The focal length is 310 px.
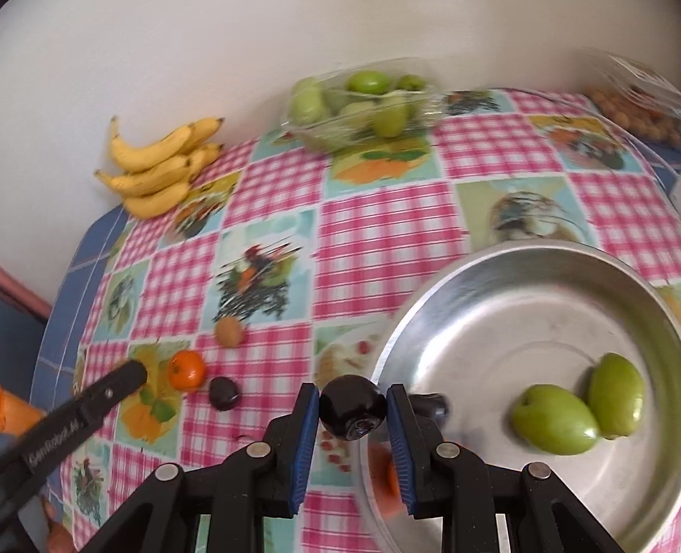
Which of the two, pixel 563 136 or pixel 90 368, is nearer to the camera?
pixel 563 136

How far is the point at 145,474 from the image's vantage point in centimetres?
20.8

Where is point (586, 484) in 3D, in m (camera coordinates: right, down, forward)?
(0.154, 0.124, 0.110)

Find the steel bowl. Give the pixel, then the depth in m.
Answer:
[534, 279], 0.182 m

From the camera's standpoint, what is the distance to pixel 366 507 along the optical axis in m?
0.127

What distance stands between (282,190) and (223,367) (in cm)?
20.0

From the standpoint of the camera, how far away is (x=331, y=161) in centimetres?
33.9

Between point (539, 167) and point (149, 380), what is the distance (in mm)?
450

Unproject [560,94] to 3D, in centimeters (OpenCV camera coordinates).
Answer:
(30.9, -27.5, 30.0)

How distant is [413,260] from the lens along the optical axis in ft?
0.773

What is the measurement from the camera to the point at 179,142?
0.382 meters

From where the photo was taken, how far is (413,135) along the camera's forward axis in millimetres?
322

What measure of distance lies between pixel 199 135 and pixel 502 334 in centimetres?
47.0

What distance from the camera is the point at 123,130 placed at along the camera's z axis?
0.403 metres

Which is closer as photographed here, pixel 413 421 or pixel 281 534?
pixel 413 421

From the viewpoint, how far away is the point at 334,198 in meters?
0.299

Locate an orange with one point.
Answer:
(394, 481)

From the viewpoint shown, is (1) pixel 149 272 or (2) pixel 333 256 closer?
(2) pixel 333 256

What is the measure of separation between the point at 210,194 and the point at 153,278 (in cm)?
14.1

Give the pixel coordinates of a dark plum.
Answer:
[224,392]
